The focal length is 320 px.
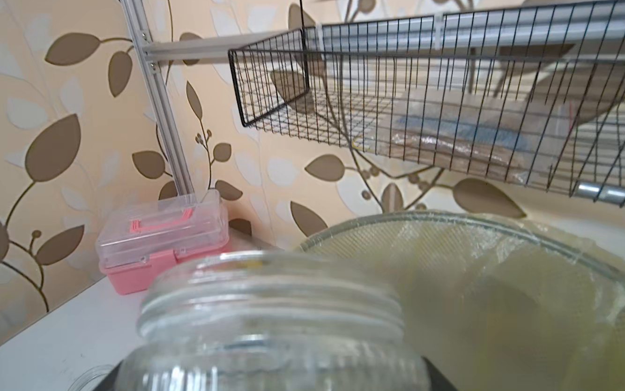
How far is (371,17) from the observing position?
1.418 feet

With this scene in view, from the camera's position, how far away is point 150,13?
683 millimetres

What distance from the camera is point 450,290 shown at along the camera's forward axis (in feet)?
1.03

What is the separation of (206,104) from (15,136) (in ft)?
1.27

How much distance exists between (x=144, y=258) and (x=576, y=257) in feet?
2.13

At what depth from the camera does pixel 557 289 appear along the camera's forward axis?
266 millimetres

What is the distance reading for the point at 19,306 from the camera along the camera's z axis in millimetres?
618

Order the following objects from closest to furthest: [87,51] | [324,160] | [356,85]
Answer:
1. [356,85]
2. [324,160]
3. [87,51]

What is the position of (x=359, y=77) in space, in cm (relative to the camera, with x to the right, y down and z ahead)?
(6.2, -15.5, 45.9)

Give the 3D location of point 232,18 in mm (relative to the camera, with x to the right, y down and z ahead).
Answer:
(-147, -299, 557)

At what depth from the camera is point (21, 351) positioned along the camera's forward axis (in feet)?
1.76

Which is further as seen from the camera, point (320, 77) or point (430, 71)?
point (320, 77)

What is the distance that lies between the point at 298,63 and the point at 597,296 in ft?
1.37

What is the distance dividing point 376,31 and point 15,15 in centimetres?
65.9

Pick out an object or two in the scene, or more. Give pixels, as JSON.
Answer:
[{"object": "open jar", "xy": [269, 362]}]

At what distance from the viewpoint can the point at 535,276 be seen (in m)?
0.28

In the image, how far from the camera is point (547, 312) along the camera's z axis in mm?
273

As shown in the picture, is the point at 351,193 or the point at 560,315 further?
the point at 351,193
